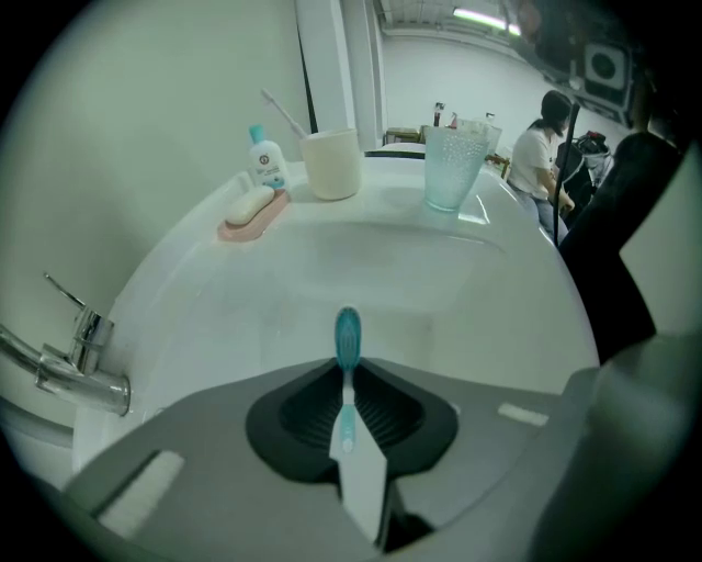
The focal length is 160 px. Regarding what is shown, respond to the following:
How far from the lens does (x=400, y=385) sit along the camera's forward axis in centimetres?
6.7

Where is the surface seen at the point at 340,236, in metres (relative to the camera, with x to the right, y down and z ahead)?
(-0.012, -0.056, 0.205)

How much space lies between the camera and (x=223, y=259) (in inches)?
7.44

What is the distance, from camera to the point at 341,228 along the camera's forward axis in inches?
8.09

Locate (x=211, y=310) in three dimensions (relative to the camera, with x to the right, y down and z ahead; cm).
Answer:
(-16.1, 3.4, 15.8)

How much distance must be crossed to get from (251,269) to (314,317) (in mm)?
102

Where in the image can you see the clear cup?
[455,164]

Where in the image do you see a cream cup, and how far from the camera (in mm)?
(331, 164), 194 mm

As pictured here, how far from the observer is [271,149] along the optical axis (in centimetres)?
22.8

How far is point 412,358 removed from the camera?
18.9cm

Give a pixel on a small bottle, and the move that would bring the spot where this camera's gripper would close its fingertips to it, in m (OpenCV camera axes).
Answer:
(264, 159), offset (-0.158, -0.267, 0.125)

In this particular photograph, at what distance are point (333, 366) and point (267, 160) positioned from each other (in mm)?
331

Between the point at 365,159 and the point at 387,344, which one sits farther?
the point at 365,159

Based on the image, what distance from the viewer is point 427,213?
200mm

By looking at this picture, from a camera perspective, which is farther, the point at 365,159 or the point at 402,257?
the point at 365,159

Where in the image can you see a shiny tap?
(78,367)

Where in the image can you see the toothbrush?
(346, 412)

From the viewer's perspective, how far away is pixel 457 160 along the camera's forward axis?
143mm

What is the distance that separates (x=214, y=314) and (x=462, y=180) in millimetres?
335

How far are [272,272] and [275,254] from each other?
24 millimetres

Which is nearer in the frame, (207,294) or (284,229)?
(207,294)

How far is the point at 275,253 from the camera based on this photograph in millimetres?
199

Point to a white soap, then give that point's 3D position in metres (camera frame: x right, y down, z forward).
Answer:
(250, 201), at (-0.155, -0.124, 0.223)
